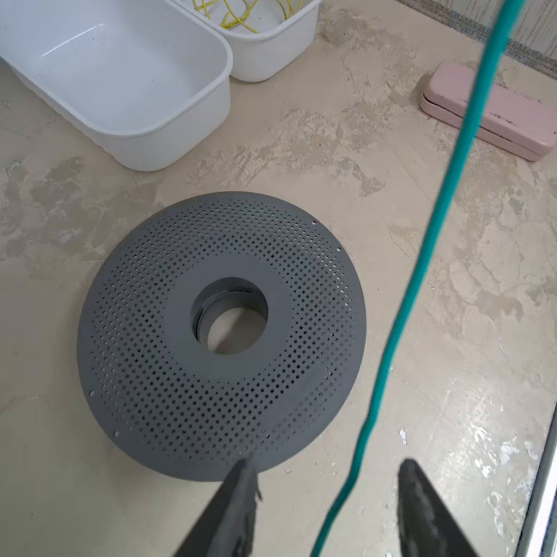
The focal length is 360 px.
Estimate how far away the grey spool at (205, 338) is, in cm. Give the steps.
Actual span: about 19.6 cm
Edges: (79, 368), (363, 302)
Apparent span = sqrt((363 - 79)^2 + (368 - 302)^2) = 292 px
Depth = focal length * actual span / apparent span = 360 * 19.6 / 292 = 24.2 cm
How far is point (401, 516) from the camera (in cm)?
9.1
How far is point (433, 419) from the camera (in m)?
0.308
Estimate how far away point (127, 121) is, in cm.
40.1
